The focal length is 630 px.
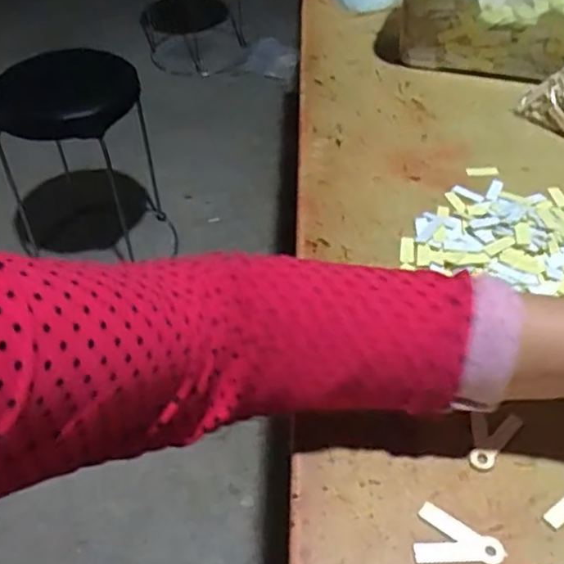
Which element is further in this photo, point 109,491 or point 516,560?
point 109,491

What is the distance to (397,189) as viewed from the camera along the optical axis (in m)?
0.543

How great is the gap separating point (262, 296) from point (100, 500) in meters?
0.872

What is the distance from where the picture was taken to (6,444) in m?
0.229

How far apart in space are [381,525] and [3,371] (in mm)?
227

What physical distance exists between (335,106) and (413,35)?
0.416 feet

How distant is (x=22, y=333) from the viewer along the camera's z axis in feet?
0.725

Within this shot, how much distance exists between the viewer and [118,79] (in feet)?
3.708

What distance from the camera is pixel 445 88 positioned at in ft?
2.150

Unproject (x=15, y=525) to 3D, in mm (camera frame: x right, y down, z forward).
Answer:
(-426, 388, 1003)

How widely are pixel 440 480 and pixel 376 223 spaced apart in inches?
8.40

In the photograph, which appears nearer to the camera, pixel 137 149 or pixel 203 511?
pixel 203 511

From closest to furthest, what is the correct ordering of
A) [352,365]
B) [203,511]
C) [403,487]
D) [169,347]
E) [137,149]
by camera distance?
[169,347] → [352,365] → [403,487] → [203,511] → [137,149]

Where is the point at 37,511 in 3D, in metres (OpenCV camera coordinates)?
(-0.397, 0.371, 1.020)

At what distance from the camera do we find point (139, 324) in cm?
26.2

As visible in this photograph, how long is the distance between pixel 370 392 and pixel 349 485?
0.229 feet

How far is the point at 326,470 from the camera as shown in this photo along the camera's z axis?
370 millimetres

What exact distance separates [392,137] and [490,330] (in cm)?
32.8

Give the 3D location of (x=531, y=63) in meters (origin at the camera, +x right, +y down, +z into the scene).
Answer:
(0.253, -0.222, 0.640)

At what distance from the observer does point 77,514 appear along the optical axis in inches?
40.66

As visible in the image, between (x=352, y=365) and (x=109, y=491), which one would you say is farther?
(x=109, y=491)

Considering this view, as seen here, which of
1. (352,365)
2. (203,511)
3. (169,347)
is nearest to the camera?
(169,347)

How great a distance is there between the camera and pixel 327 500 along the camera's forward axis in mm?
358
